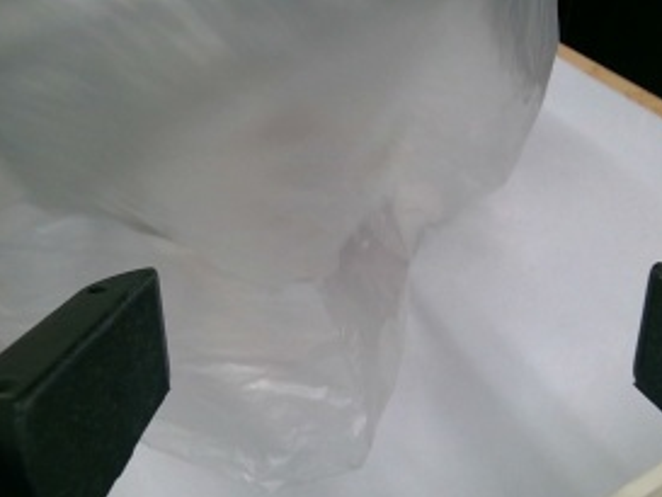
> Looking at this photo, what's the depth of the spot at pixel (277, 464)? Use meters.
Around 0.232 m.
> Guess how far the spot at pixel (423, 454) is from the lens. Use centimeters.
Estimated at 23.3 cm.
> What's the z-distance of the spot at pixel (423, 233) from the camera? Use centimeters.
Approximately 32.2 cm.
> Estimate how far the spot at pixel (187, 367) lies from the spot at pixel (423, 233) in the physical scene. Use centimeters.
Estimated: 15.6 cm.
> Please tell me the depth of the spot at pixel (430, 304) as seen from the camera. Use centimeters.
Looks like 28.9 cm.
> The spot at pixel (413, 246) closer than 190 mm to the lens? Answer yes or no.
No.
